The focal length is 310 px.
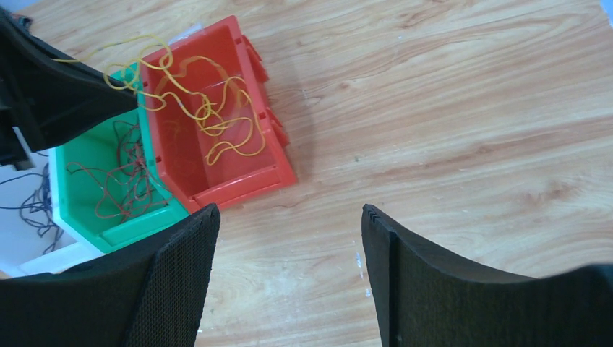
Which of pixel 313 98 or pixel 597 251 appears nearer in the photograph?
pixel 597 251

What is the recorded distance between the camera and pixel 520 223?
282 mm

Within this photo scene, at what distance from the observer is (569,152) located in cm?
28.4

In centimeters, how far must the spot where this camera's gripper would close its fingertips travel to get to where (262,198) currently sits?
20.7

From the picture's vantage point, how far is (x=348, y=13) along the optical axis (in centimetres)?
37.4

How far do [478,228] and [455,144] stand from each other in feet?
0.279

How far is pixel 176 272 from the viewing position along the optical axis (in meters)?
0.097

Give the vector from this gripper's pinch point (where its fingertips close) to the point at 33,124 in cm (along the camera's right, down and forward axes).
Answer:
(-17.6, -5.1, 5.8)

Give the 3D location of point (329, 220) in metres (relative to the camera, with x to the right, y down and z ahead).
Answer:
(0.027, 0.052, 0.327)

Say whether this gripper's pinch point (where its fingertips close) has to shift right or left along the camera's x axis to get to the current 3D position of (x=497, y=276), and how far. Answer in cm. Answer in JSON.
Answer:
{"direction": "right", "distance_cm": 4.6}

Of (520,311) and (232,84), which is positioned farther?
(232,84)

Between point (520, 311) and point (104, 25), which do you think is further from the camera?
point (104, 25)

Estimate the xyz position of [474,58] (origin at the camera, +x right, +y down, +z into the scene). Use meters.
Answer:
(0.180, -0.119, 0.325)

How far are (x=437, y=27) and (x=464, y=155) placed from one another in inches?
5.87

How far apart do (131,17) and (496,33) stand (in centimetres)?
49.5

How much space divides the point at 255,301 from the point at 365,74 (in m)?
0.278

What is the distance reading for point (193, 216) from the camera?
12.4 cm

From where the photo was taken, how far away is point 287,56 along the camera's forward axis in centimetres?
38.4

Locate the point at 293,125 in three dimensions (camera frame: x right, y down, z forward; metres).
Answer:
(-0.012, -0.054, 0.362)

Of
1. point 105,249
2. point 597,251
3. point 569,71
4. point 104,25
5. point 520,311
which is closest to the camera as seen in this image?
point 520,311

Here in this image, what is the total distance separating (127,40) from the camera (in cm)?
46.1

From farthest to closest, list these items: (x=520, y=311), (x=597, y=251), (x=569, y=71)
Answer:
1. (x=569, y=71)
2. (x=597, y=251)
3. (x=520, y=311)

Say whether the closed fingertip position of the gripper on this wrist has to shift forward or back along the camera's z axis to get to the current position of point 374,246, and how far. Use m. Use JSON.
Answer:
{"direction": "back", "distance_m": 0.027}

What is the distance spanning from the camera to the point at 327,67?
0.366 metres

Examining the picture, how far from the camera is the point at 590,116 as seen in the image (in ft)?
0.938

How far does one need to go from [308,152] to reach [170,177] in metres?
0.145

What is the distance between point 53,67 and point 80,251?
0.240 m
